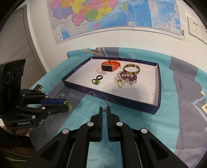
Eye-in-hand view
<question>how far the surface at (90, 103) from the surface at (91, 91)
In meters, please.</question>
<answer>0.032 meters</answer>
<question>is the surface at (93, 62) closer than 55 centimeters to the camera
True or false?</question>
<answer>True</answer>
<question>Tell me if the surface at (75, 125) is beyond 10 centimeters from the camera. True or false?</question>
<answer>True</answer>
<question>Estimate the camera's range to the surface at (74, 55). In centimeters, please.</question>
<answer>52.5 centimeters</answer>
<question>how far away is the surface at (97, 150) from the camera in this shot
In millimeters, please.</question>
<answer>111 millimeters</answer>
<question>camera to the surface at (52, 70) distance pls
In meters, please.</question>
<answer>0.427 meters</answer>
